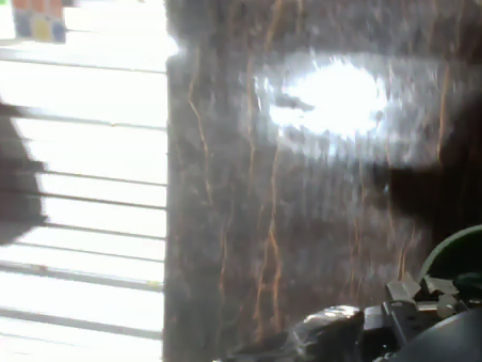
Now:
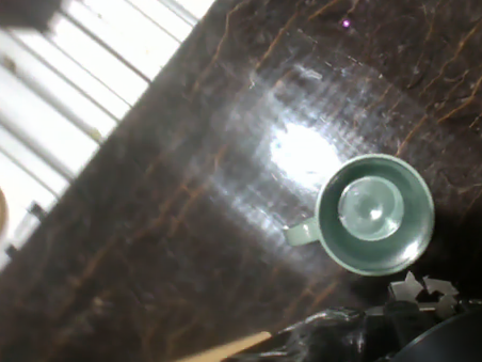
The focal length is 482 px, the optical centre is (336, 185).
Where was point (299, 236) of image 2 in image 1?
hidden
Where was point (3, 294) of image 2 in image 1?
out of view
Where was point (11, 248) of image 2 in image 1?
out of view
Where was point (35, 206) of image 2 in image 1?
out of view
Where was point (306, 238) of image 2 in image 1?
hidden
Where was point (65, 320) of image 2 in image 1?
out of view
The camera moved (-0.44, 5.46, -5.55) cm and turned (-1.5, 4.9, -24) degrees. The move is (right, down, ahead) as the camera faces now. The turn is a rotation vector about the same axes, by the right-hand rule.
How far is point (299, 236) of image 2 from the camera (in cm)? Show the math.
Same point in image 1: hidden, so can't triangulate
Estimated depth ≈ 42.9 cm
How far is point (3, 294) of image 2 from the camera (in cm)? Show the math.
Same point in image 1: out of view, so can't triangulate
Estimated depth ≈ 44.4 cm
